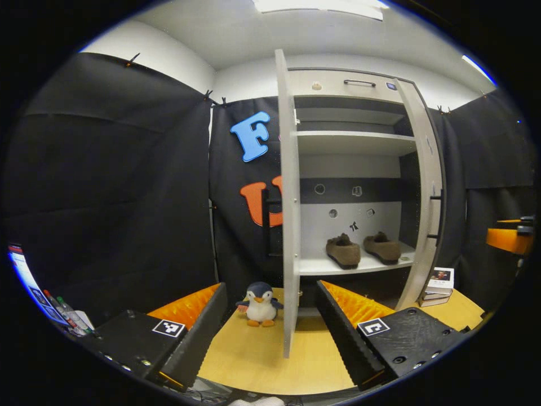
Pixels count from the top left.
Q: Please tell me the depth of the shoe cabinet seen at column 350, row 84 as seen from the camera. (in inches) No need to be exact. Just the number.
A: 16
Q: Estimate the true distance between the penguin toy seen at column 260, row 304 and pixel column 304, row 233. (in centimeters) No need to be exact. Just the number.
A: 39
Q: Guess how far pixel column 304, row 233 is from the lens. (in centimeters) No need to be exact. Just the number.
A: 74
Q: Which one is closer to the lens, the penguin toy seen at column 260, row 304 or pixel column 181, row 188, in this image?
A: penguin toy seen at column 260, row 304
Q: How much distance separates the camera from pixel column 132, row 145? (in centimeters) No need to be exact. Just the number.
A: 56
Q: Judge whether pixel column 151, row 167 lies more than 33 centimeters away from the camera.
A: Yes
